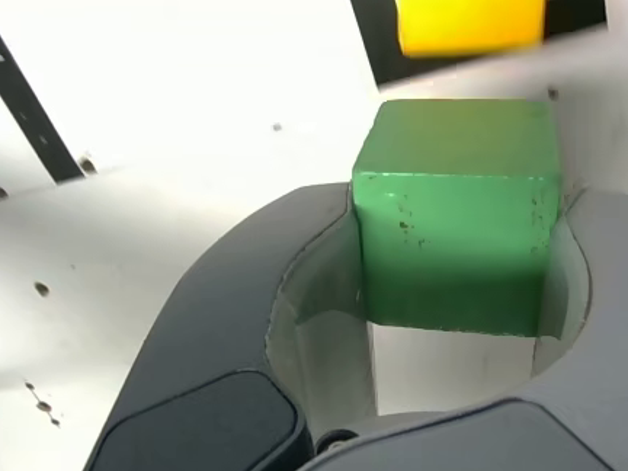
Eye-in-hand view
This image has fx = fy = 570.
depth to the green cube located at (x=454, y=234) = 4.2 in.
point (x=583, y=141) camera distance = 9.6 in.
closer to viewer point (x=455, y=375) vs point (x=202, y=89) = Point (x=202, y=89).
camera proximity point (x=535, y=57) vs point (x=441, y=336) = Point (x=535, y=57).
point (x=316, y=31) depth estimate = 9.8 in.
camera depth of point (x=131, y=460) = 2.7 in.
spatial distance the green cube located at (x=454, y=234) to point (x=583, y=141) = 6.8 in.
